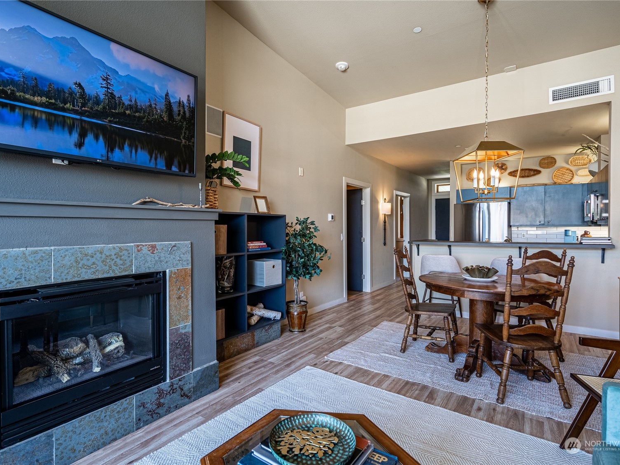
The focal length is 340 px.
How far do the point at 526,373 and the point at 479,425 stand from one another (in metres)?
1.04

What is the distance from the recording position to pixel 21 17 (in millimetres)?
1498

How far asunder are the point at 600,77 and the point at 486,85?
3.62ft

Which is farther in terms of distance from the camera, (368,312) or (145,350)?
(368,312)

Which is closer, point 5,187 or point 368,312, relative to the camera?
point 5,187

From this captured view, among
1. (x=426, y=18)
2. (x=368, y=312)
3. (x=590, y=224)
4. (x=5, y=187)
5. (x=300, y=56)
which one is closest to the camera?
(x=5, y=187)

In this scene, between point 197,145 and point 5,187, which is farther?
point 197,145

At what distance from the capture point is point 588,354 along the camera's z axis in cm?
327

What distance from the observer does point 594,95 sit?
3.86 metres

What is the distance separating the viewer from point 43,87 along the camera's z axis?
157 cm

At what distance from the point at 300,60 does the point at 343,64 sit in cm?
53

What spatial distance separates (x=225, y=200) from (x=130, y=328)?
64.4 inches

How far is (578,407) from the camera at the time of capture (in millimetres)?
2296

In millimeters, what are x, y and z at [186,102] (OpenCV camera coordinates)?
(-844, -885, 2268)

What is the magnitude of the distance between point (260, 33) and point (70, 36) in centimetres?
239

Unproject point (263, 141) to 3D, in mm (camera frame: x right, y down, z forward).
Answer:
(-547, -1057, 3908)

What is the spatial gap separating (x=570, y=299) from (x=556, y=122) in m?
2.24

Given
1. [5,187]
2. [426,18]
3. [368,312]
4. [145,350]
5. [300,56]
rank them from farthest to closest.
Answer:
[368,312], [300,56], [426,18], [145,350], [5,187]

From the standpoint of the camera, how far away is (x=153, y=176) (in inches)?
86.4

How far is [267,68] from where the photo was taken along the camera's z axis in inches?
156

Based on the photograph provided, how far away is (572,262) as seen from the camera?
93.5 inches

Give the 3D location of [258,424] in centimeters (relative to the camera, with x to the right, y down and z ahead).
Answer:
(-20, 73, 127)

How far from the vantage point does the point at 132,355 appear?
2045 mm
